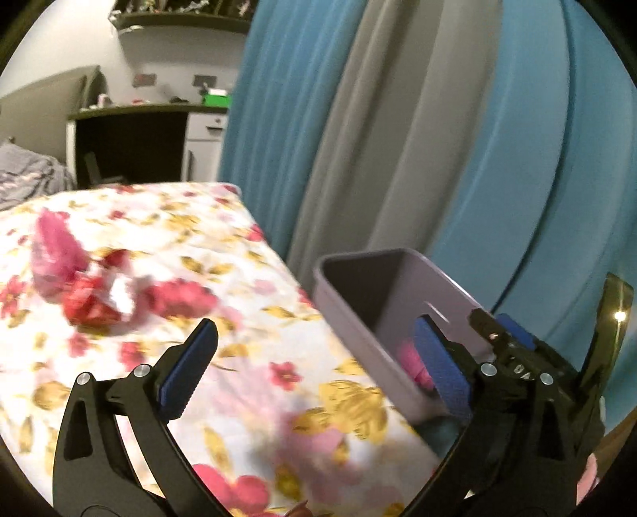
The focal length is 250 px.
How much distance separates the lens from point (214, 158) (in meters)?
1.176

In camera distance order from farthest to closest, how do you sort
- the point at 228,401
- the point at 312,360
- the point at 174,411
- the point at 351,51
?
the point at 351,51
the point at 312,360
the point at 228,401
the point at 174,411

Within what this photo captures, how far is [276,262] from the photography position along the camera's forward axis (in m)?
0.338

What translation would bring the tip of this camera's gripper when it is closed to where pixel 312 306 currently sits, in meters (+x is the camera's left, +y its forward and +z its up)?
(0.003, 0.152, -0.028)

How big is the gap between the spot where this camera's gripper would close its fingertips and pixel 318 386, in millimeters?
108

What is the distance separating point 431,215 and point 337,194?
0.582 ft

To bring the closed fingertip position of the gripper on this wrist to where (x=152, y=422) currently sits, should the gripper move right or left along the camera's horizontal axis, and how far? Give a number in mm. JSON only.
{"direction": "left", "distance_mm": 44}

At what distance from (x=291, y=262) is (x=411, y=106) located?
444 millimetres

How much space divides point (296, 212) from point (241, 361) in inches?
16.58

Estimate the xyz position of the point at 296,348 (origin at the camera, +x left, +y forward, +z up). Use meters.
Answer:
(0.018, 0.227, -0.094)

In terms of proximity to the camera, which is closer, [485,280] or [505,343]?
[505,343]

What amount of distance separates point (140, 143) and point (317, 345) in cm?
146.1

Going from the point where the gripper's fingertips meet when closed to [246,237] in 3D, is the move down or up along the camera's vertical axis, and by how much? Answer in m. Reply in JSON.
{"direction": "up", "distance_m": 0.059}

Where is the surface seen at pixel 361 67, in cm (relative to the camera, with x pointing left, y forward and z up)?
(-8.0, 32.4, 32.2)

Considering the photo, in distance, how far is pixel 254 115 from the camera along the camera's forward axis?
790mm

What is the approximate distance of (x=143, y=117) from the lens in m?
0.922

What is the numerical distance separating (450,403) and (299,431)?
0.452 feet

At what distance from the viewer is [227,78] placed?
1.355 m

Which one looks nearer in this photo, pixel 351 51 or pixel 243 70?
pixel 351 51

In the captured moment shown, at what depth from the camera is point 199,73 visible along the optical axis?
4.007 ft

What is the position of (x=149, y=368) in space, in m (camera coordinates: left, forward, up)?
(0.059, 0.064, -0.041)

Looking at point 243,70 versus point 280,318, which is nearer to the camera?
point 280,318

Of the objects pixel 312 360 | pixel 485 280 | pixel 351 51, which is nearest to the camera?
pixel 312 360

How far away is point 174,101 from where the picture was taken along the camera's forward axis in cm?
125.1

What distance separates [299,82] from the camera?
20.25 inches

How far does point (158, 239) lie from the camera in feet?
0.987
